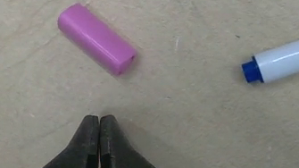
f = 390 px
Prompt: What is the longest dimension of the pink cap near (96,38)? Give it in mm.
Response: 33

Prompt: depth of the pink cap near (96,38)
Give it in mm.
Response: 144

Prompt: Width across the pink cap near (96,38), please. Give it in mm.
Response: 14

